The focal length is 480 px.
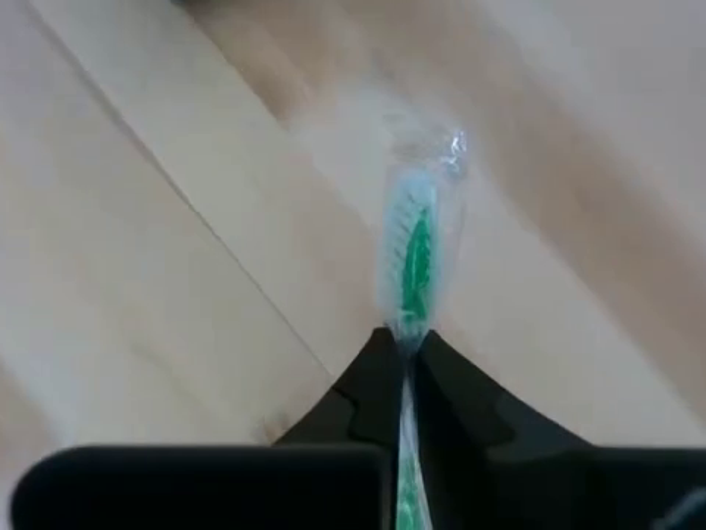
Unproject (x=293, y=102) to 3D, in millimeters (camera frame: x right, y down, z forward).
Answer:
(-21, -59, 172)

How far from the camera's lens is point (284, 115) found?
6.78 inches

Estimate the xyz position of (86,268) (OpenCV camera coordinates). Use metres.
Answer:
(-0.099, 0.001, 0.176)

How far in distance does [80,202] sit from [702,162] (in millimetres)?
222

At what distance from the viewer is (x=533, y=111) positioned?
165mm

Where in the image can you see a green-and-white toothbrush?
(414, 242)

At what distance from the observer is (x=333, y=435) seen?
61 mm

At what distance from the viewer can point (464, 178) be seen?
0.166 metres

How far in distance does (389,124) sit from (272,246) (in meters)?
0.060

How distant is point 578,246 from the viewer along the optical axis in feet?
0.532

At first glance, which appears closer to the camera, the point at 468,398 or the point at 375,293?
the point at 468,398

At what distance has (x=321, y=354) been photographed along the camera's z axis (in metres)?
0.168

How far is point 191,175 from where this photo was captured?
0.571ft

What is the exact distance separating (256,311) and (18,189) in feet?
0.337

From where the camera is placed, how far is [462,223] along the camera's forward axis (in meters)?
0.166

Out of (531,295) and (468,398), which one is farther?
(531,295)

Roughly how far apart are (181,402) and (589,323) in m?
0.146

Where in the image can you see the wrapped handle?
(405, 327)
